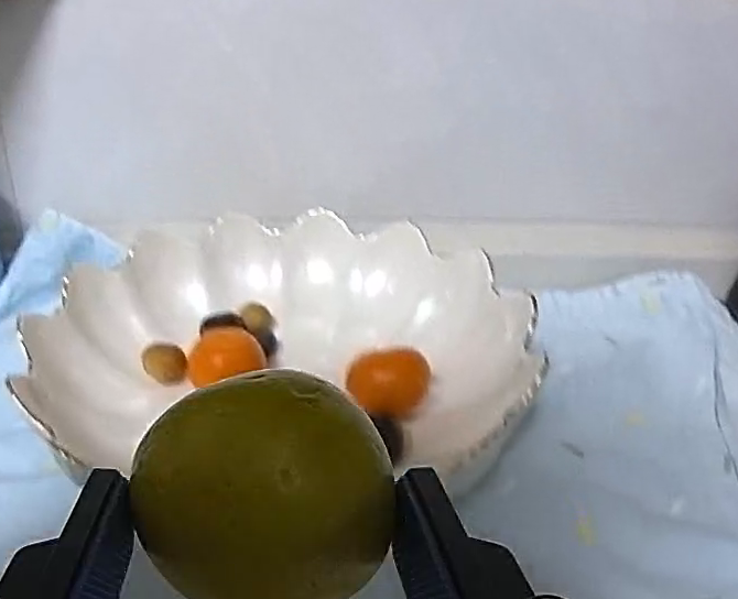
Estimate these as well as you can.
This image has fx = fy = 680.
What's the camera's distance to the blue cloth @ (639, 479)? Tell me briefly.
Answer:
Roughly 34.6 cm.
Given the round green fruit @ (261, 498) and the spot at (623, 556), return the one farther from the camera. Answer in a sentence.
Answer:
I'd go with the spot at (623, 556).
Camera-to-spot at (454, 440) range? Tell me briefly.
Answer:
33.3 cm.
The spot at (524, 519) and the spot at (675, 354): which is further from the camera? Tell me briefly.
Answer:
Looks like the spot at (675, 354).
